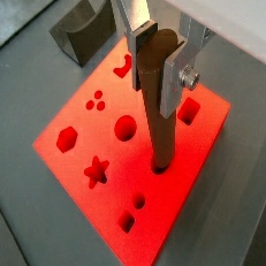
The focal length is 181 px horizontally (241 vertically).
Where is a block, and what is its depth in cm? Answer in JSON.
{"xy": [68, 165], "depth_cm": 26.8}
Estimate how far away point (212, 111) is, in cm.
27.7
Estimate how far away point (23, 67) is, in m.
0.438
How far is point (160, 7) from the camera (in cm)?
46.7
